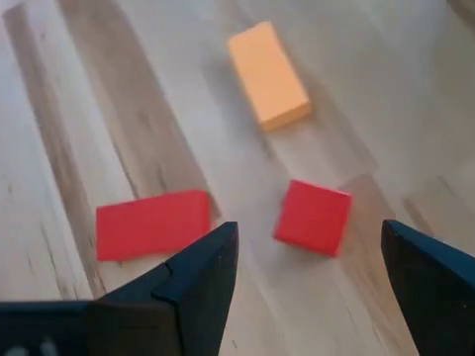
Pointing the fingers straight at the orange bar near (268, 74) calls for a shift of 19 mm to the left and 47 mm up.
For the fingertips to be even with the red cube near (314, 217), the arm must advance 37 mm.
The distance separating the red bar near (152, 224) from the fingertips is 103 mm.
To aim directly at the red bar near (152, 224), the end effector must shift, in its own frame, down.
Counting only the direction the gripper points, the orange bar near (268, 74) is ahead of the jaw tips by 97 mm.
